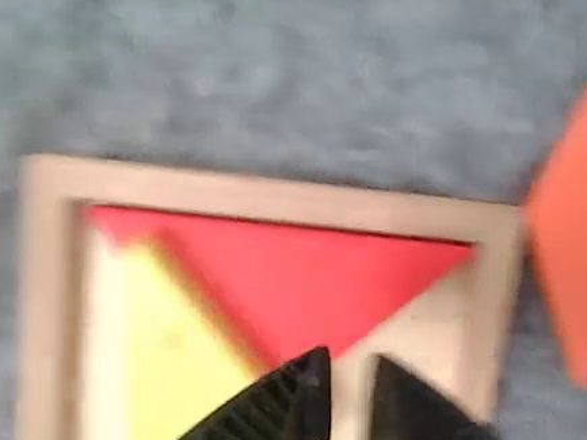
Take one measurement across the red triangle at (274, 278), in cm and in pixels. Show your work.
True size ≈ 3.6 cm
Opposite edges: (265, 363), (280, 224)
Size in pixels = √((280 - 265)² + (363 - 224)²) = 140 px
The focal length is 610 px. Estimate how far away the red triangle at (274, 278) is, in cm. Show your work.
Distance = focal length · true size / size in pixels = 610 · 3.6 / 140 = 15.7 cm
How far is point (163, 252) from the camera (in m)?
0.151
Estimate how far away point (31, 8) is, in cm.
15.5
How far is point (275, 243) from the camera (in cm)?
15.1
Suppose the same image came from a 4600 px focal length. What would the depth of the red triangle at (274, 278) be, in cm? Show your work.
Distance = focal length · true size / size in pixels = 4600 · 3.6 / 140 = 118.3 cm
